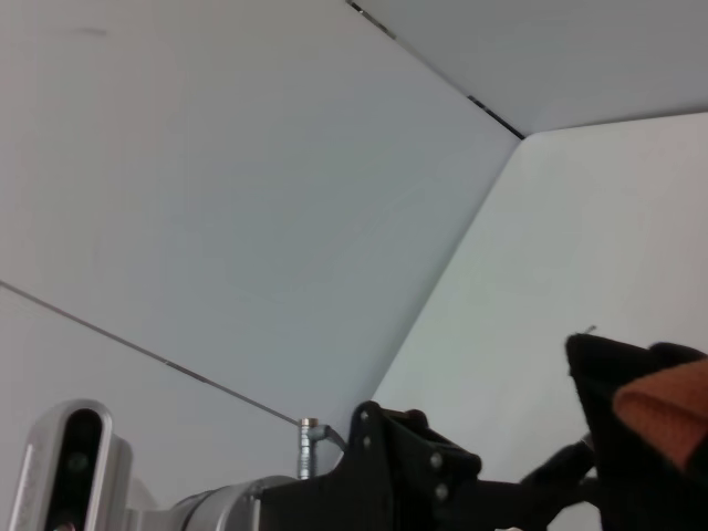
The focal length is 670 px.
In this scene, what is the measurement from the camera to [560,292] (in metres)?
0.567

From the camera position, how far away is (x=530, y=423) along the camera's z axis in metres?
0.516

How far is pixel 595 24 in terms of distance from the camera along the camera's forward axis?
0.510 meters

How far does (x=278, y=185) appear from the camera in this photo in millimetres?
688

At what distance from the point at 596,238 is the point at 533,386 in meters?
0.138

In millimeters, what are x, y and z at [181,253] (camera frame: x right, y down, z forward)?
(-177, -13, 663)

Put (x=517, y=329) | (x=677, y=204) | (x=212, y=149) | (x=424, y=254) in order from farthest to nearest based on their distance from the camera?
1. (x=424, y=254)
2. (x=212, y=149)
3. (x=517, y=329)
4. (x=677, y=204)

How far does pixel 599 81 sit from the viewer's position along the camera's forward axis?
1.923ft

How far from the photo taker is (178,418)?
681 millimetres

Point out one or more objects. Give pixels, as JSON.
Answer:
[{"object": "bag", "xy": [614, 371]}]

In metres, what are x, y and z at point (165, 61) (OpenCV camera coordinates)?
(-0.185, -0.194, 0.635)

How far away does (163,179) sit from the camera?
2.125ft

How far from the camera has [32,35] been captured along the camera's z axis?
0.595m

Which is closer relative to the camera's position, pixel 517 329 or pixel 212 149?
pixel 517 329

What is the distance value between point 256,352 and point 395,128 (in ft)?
0.926

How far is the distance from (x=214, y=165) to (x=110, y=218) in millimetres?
110

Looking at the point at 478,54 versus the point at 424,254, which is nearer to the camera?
the point at 478,54

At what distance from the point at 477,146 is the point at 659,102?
0.230 metres
